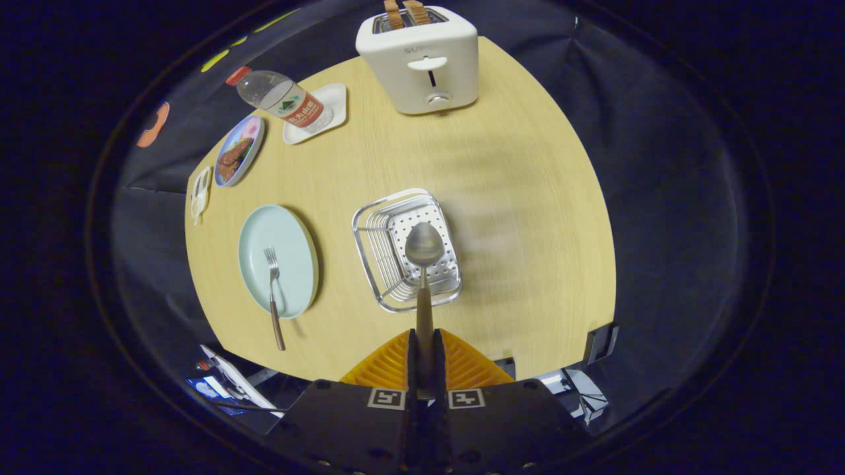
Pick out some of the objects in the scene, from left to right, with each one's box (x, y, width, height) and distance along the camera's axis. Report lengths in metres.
light blue plate: [238, 205, 80, 114], 0.286 m
white plastic object: [283, 83, 64, 61], 0.271 m
orange object: [340, 330, 71, 61], 0.087 m
orange object: [439, 329, 75, 62], 0.087 m

